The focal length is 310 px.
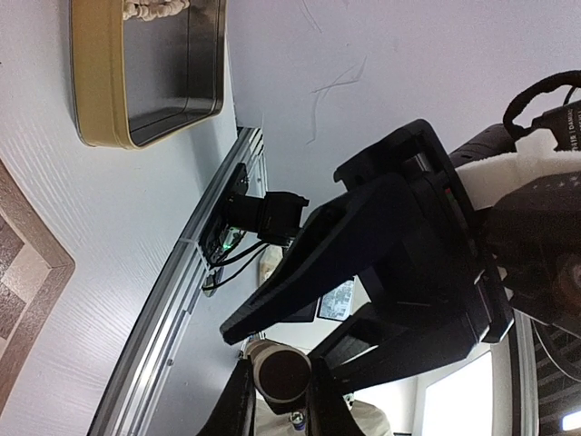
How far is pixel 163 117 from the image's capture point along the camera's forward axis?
32.7 centimetres

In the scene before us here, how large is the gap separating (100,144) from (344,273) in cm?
22.2

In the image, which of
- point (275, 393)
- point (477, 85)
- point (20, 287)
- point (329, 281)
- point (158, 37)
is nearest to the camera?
point (275, 393)

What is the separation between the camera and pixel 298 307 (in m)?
0.10

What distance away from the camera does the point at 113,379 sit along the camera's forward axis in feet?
0.96

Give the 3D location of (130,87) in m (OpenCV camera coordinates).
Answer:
(-0.149, -0.123, 0.262)

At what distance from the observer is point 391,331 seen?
0.402ft

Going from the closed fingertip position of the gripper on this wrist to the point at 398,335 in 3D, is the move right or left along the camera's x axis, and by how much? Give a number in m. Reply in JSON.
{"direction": "right", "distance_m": 0.047}

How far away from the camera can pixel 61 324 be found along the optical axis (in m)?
0.21

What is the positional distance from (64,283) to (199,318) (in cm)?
33.7

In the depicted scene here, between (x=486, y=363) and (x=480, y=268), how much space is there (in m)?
3.64

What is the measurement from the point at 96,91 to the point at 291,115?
17.18 inches

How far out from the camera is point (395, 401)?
3.64 meters

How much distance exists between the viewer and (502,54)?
0.38 metres

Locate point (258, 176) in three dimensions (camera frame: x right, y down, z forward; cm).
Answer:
(-5.5, -8.2, 70.1)

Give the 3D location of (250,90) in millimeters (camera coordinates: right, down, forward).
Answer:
(-61, -232, 556)

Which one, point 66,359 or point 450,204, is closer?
point 450,204

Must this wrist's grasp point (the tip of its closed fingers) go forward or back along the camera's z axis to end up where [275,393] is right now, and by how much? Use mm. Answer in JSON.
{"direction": "back", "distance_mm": 22}

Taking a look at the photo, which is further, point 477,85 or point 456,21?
point 477,85

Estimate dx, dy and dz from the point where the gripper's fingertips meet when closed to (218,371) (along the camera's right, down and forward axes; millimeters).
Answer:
(-151, 323, 563)

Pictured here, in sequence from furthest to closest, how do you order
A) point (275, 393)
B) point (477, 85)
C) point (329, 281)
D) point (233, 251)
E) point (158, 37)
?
point (233, 251)
point (477, 85)
point (158, 37)
point (329, 281)
point (275, 393)

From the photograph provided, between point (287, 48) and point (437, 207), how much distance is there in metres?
0.47

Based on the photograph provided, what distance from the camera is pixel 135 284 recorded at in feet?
1.09

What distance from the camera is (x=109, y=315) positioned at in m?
0.28

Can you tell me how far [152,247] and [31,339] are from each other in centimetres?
20.7

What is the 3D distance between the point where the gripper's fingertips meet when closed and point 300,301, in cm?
2.5

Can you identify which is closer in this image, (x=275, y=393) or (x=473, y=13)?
(x=275, y=393)
